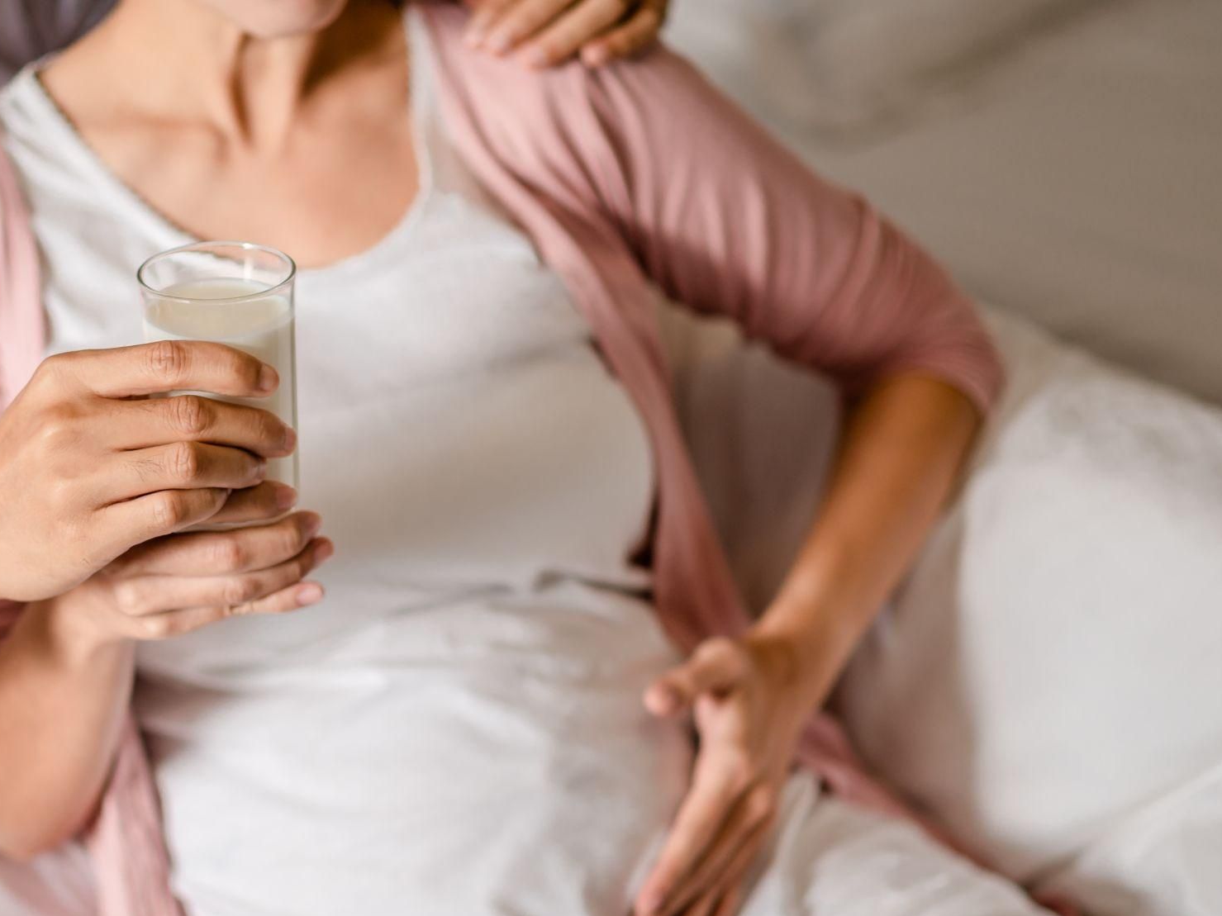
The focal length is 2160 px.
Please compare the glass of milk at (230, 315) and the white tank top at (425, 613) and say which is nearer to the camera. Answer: The glass of milk
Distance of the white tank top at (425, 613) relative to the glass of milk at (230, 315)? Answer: Approx. 26.1 cm
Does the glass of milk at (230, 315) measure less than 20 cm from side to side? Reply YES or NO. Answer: YES
